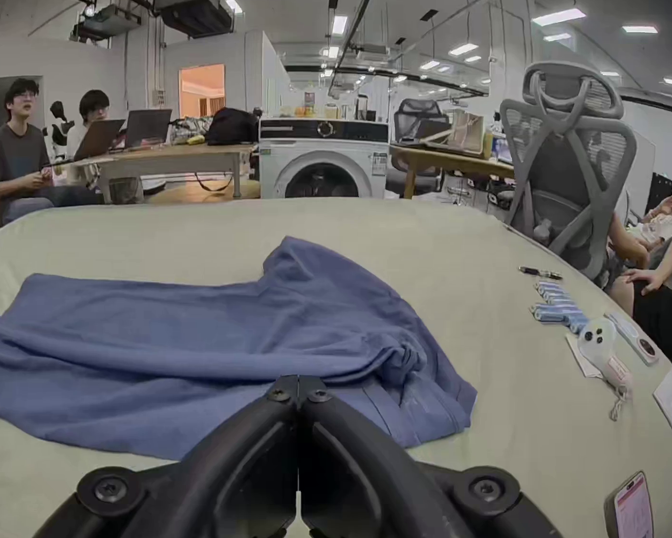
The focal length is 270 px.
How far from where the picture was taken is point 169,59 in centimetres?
399.9

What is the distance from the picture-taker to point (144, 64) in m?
3.515

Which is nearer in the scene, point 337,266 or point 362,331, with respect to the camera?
point 362,331

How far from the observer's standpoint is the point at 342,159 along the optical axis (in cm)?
115.1

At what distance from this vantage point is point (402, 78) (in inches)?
254.55

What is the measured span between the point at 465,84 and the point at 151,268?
365.97 inches

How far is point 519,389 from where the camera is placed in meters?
0.244

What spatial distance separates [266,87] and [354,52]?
10.518ft

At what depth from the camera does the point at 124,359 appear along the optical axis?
0.696ft

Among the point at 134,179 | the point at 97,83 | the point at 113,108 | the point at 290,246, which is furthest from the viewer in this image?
the point at 113,108

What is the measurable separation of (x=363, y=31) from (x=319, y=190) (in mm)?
7882

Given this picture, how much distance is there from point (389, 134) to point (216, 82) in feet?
19.141

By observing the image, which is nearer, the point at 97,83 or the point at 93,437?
the point at 93,437

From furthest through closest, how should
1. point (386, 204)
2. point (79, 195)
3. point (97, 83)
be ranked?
point (97, 83)
point (79, 195)
point (386, 204)

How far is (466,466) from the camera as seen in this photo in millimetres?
175

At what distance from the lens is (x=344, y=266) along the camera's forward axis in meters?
0.376

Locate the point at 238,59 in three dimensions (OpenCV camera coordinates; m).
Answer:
(-1.919, -4.490, 4.396)

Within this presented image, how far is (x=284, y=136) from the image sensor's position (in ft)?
3.525

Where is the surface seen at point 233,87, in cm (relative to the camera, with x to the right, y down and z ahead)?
(-208.5, -392.6, 468.9)

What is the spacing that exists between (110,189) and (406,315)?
1.602 metres

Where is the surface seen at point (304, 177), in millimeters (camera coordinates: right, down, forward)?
(-138, -421, 1201)

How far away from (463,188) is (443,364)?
185.74 inches

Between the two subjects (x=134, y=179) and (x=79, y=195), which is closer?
(x=79, y=195)
